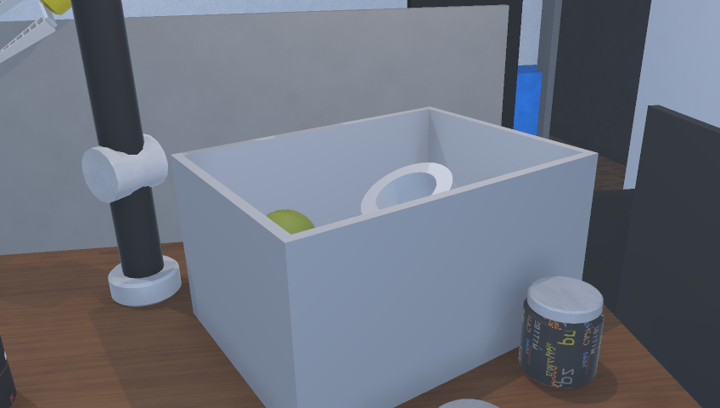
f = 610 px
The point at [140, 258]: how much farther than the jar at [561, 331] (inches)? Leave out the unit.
7.8

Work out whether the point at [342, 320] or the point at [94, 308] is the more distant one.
point at [94, 308]

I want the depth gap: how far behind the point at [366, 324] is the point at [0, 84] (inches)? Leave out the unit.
18.4

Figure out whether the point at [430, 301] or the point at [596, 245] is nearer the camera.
point at [430, 301]

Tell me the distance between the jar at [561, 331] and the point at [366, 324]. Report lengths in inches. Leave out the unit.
8.1

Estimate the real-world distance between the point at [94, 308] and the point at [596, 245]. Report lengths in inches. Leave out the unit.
58.6

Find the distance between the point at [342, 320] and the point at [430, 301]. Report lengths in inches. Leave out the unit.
4.2

